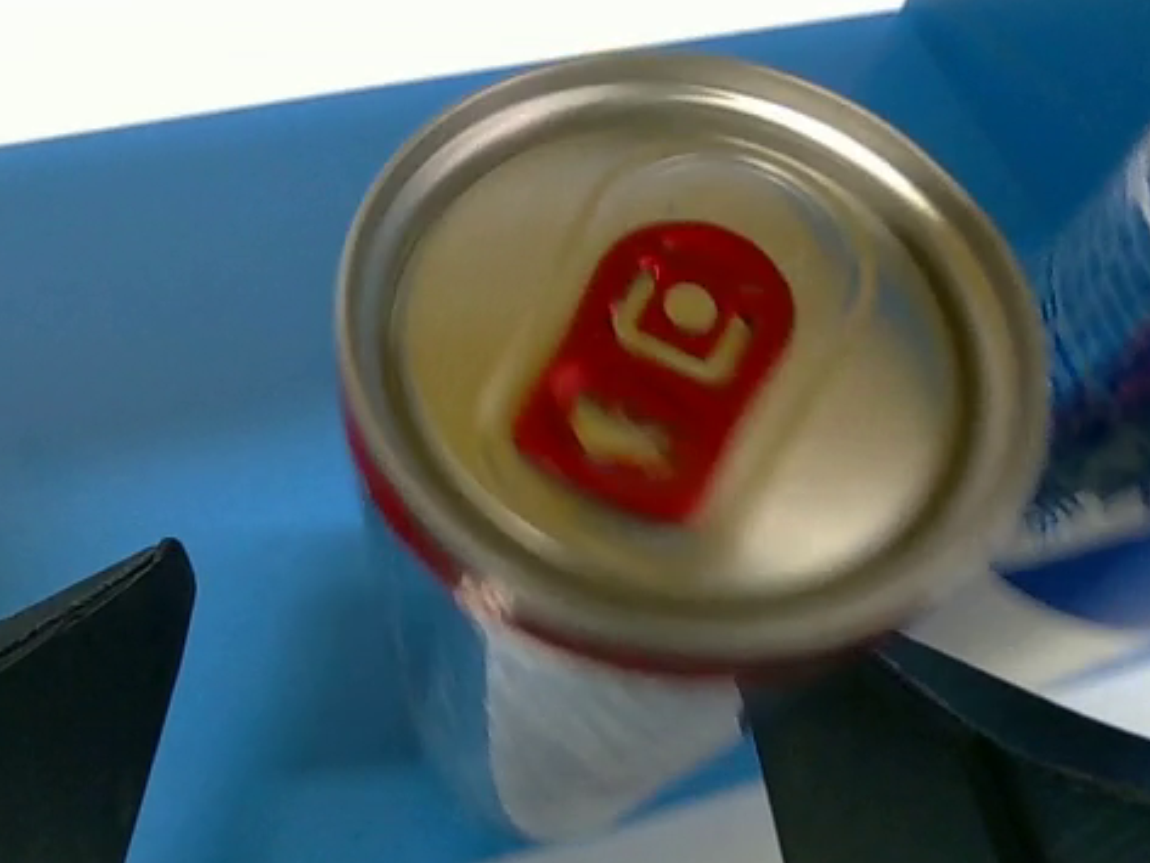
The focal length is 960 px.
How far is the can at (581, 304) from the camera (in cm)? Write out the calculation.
True span ≈ 4.9 cm
Endpoints: (447, 112), (828, 658)
Apparent span = √((828 − 447)² + (658 − 112)²) = 666 px
Distance from the camera = focal length × true span ÷ apparent span = 960 × 4.9 ÷ 666 = 7.1 cm
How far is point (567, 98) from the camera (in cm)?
7.6
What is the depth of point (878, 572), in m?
0.063
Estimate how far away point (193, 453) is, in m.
0.210
